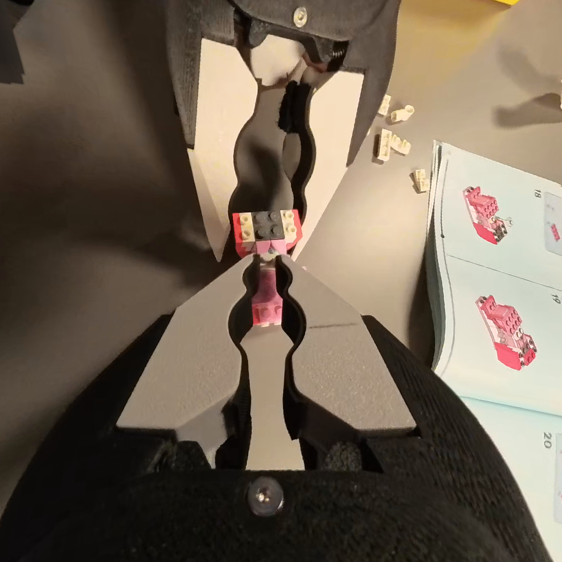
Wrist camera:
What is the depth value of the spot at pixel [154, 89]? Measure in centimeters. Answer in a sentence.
That's 19.9 cm.
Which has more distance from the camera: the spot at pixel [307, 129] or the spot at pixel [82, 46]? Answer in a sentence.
My answer is the spot at pixel [82, 46].
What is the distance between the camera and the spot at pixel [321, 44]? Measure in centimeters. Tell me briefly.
13.0 cm.
